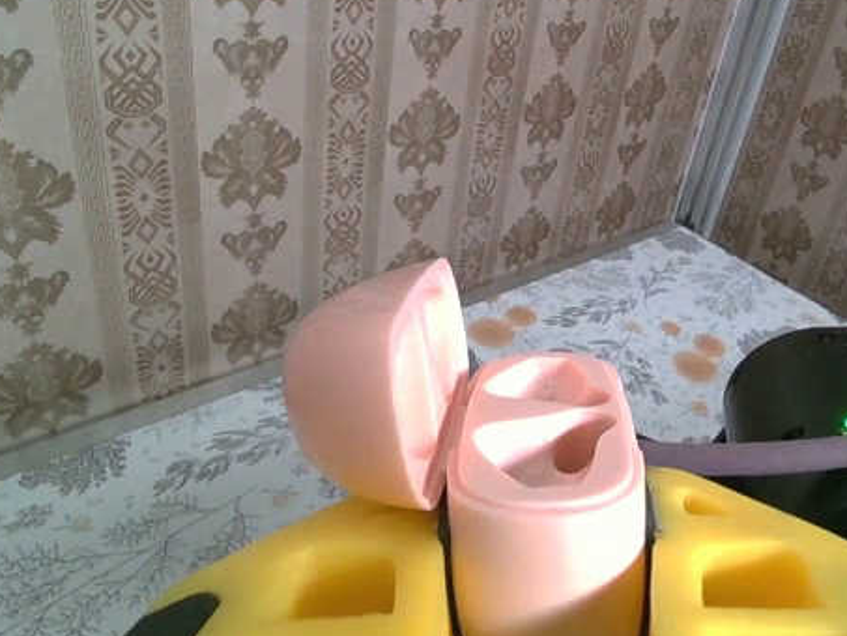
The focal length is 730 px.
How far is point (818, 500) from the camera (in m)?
0.160
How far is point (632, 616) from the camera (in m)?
0.070
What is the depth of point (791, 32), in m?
0.799
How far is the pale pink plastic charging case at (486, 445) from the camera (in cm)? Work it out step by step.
Physical size ~ 4.5 cm
Edge pixels: (358, 285), (636, 632)
Size in pixels = sqrt((636 - 358)**2 + (632 - 285)**2) = 445 px
Distance from the camera = focal length * physical size / size in pixels = 730 * 4.5 / 445 = 7.4 cm
